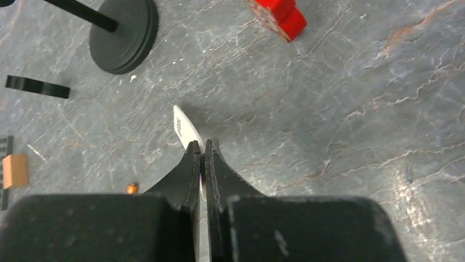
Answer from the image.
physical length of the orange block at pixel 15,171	2.0 inches
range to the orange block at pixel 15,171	16.4 inches
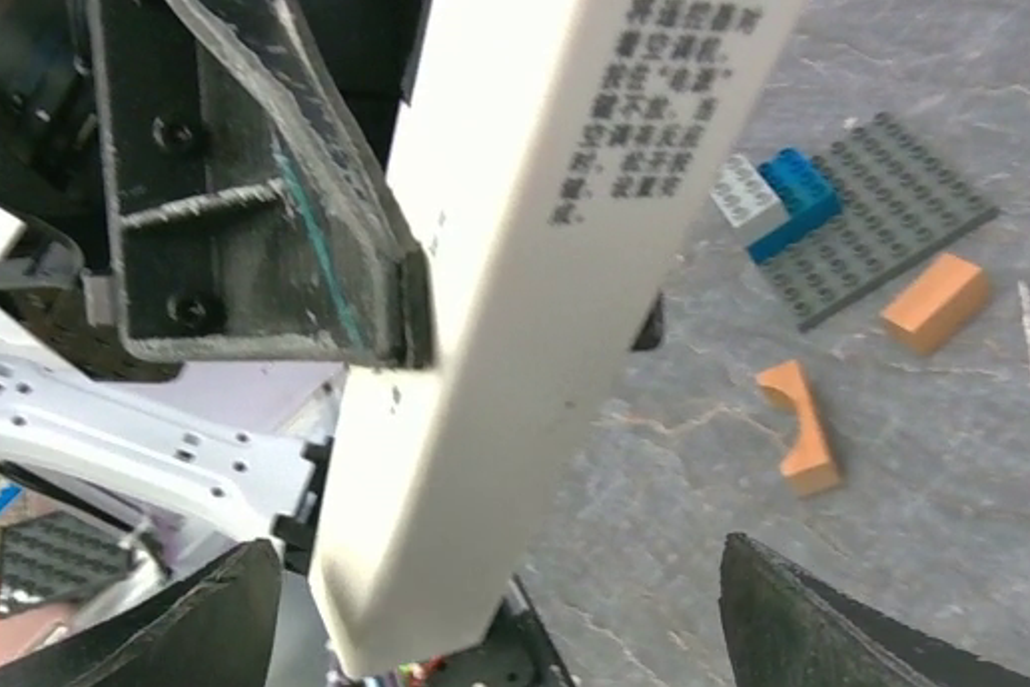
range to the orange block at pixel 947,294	18.3 inches
